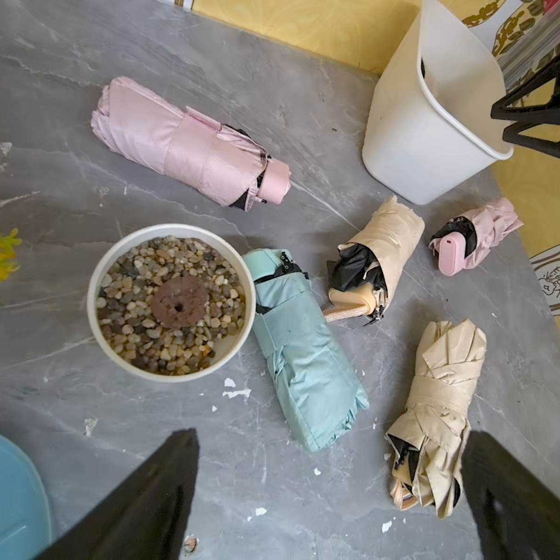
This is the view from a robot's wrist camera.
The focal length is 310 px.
> Looking at the small pink umbrella located at column 472, row 238, would the long pink umbrella located at column 185, row 141 have to come closer to the camera or go farther from it to end up there? Return JSON.
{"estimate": "farther"}
> If you use the gravel pot located at column 172, row 300 as a reference, is the teal umbrella located at column 303, row 359 on the left or the right in the photo? Return JSON.
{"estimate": "right"}
> If the gripper picked up the gravel pot located at column 172, row 300, would it bring it closer to the camera or farther from the camera to place it at the strapped beige umbrella located at column 443, row 401? Return JSON.
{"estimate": "farther"}
> Alignment check: must the strapped beige umbrella located at column 443, row 401 move left or right in the picture to be in line with the fixed gripper? Return JSON.
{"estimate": "left"}
> To get to the teal umbrella located at column 303, row 359 in this view, which way must the long pink umbrella located at column 185, row 141 slide, left or right? Return JSON.
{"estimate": "right"}
> Starting at the strapped beige umbrella located at column 443, row 401 in the picture, would you move down or up to reach the gravel pot located at column 172, row 300? Return JSON.
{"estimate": "up"}
